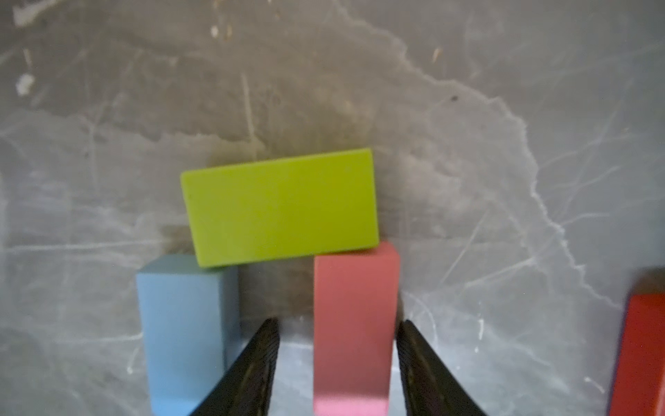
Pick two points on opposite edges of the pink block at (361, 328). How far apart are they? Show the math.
Physical size ≈ 2.9 cm
Opposite edges: (313, 328), (395, 329)
Apparent size = √((395 − 313)² + (329 − 328)²) = 82 px
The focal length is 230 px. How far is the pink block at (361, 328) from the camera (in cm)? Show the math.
Depth = focal length × physical size ÷ apparent size = 230 × 2.9 ÷ 82 = 8.1 cm
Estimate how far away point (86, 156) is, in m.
0.085
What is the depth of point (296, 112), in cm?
8.4
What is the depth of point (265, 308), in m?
0.097
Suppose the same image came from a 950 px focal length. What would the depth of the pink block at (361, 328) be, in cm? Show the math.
Depth = focal length × physical size ÷ apparent size = 950 × 2.9 ÷ 82 = 33.6 cm
